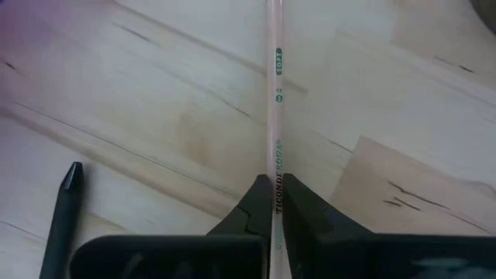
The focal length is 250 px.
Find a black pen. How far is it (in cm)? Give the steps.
Location: (70, 197)
Edges: (53, 219), (76, 224)
Apparent size = sqrt((76 - 53)^2 + (224 - 219)^2) = 24 px
Physical size: about 1.0 cm
Distance from the camera = focal length * physical size / apparent size = 250 * 1.0 / 24 = 10.4 cm
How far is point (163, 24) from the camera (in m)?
0.117
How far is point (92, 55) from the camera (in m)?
0.119
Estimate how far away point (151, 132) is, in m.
0.120
